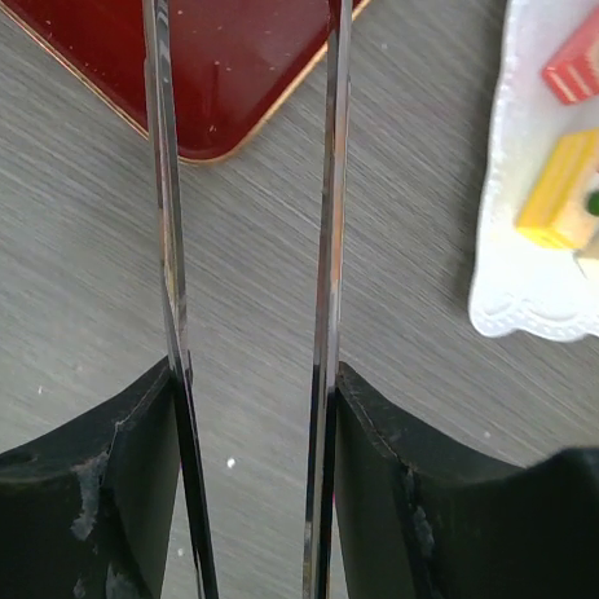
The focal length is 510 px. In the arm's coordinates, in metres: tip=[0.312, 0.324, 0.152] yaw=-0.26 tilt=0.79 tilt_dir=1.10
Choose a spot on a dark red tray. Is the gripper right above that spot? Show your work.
Dark red tray: pixel (241, 52)
Going straight down, the gripper lands at: (209, 316)
Offset right in the picture: about 0.017 m
Offset up in the picture: about 0.139 m
Picture right, in the arm's axes = (cos(yaw), sin(yaw)) = (cos(-0.26), sin(-0.26)) = (0.966, -0.257)
Picture up, in the arm's axes = (-sin(yaw), cos(yaw)) = (0.257, 0.966)
Move = offset right * picture right + offset up * picture up = 0.017 * (0.966, -0.257) + 0.139 * (0.257, 0.966) = (0.052, 0.130) m
Target = tip + move = (0.312, 0.324) + (0.052, 0.130) = (0.364, 0.454) m
Length of the move = sqrt(0.052^2 + 0.130^2) = 0.140 m
Lined up (within 0.02 m)? 0.140 >= 0.02, so no
